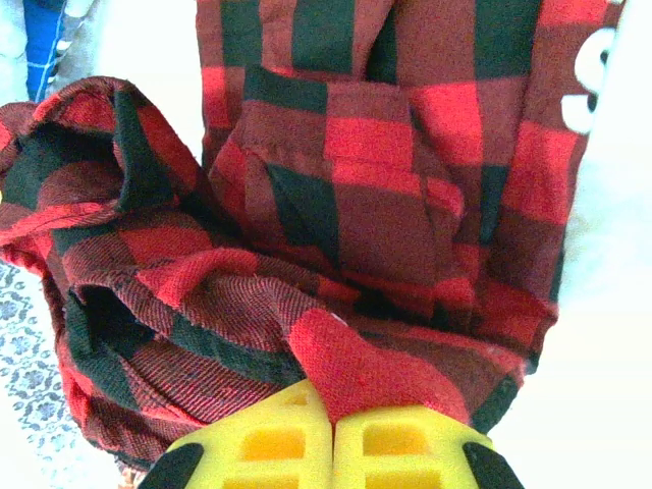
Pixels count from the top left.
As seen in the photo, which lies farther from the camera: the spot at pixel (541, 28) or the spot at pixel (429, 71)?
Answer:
spot at pixel (429, 71)
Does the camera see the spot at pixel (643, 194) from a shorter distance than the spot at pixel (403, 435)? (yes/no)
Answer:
No
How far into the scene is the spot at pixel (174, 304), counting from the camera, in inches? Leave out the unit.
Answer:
3.9
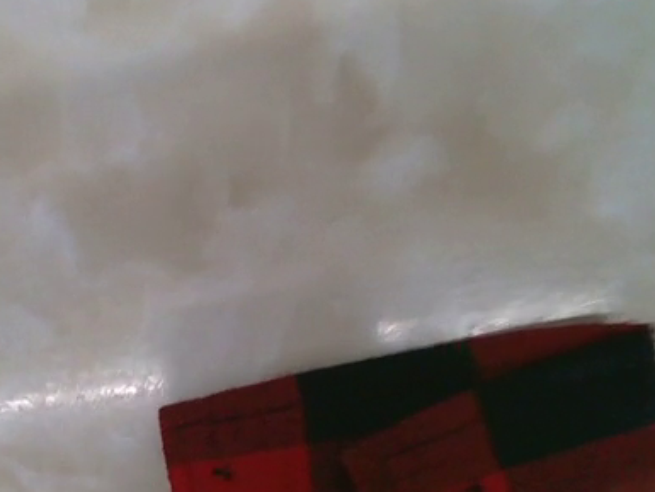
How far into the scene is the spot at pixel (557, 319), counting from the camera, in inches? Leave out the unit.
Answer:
6.0
